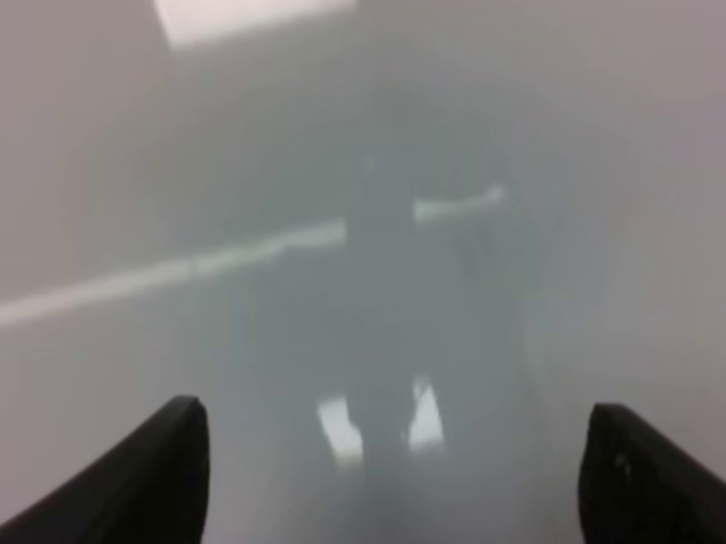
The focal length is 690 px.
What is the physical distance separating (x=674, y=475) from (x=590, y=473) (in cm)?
2.5

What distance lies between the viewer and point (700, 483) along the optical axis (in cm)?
9.3

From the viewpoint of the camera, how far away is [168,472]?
0.10m

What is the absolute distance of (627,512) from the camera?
10.3 cm

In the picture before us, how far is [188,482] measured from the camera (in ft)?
0.37

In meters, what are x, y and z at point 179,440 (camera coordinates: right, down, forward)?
(-0.029, 0.025, 0.107)

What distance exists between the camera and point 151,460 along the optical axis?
0.321 feet

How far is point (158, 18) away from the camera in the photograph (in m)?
0.21

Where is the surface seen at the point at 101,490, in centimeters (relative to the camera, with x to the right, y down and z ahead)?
(-3.5, 2.8, 9.0)

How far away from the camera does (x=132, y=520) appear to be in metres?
0.09

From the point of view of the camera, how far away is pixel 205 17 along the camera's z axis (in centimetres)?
21.2

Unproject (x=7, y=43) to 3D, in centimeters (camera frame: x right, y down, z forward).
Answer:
(-11.0, -7.1, 21.1)

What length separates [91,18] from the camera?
0.697 feet
